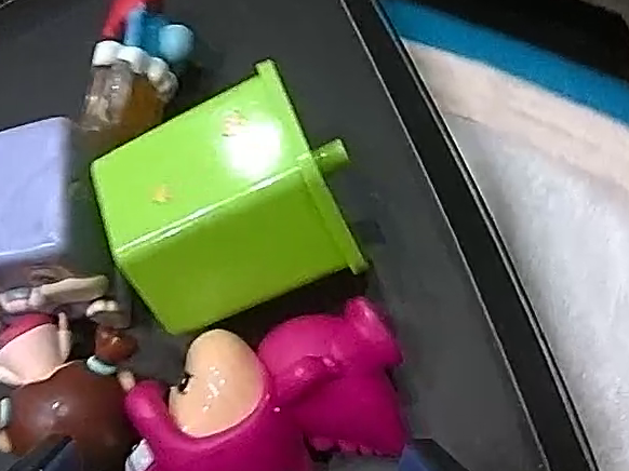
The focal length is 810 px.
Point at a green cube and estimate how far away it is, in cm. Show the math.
Location: (232, 205)
Edges: (107, 242), (347, 154)
Span in the image = √((347 - 107)² + (242 - 154)²) = 256 px
Actual span ≈ 5.4 cm
Depth = focal length · actual span / span in the image = 810 · 5.4 / 256 = 17.1 cm
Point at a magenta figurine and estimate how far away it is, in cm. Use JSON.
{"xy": [267, 408], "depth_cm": 16.2}
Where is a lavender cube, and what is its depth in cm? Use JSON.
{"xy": [1, 217], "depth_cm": 18.3}
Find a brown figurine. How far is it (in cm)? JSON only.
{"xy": [58, 408], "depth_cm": 17.8}
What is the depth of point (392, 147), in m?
0.207
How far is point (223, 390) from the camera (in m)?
0.163
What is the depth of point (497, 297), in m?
0.169
